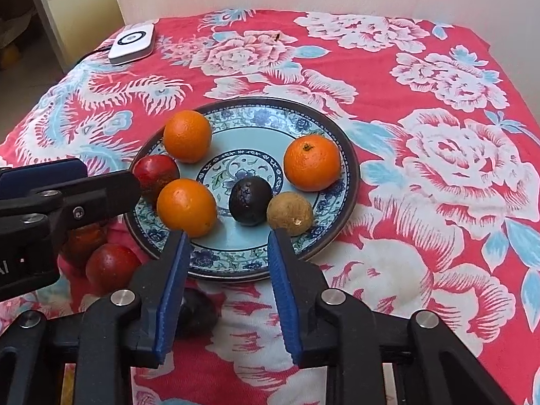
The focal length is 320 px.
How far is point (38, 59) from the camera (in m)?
2.184
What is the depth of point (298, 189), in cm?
18.9
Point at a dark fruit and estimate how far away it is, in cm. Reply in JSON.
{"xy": [196, 312], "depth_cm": 12.8}
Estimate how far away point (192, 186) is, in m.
0.170
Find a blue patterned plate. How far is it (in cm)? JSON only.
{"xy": [341, 201], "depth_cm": 17.0}
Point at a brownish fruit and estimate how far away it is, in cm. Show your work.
Pixel: (290, 212)
Opposite edges: (269, 203), (313, 223)
Apparent span = sqrt((313 - 269)^2 + (223 - 203)^2) = 48 px
True span: about 2.5 cm
Depth = focal length * true span / apparent span = 320 * 2.5 / 48 = 16.7 cm
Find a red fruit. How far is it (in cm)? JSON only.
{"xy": [155, 171], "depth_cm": 18.3}
